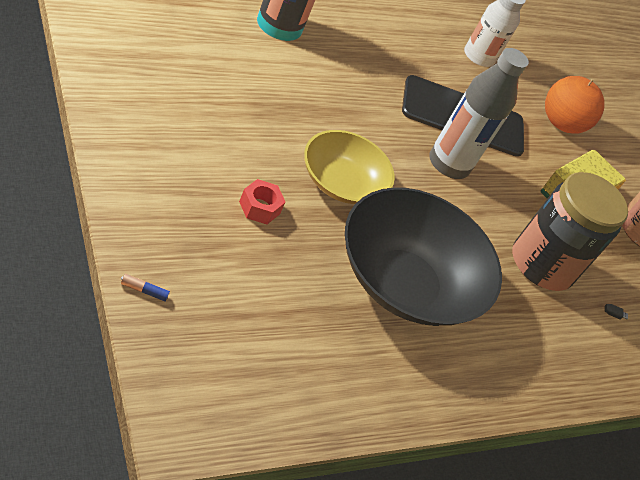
Give me the depth of the bottle at <494, 32>. No need to be exact. 124 cm
The battery at <145, 287> or the spot at <255, 46>: which one is farther away from the camera? the spot at <255, 46>
Could you tell me how far apart the bottle at <494, 32> and the battery at <145, 287> really are? No need to be exact. 62 cm
i need the depth for the nut at <266, 195>
No need to be exact. 99 cm
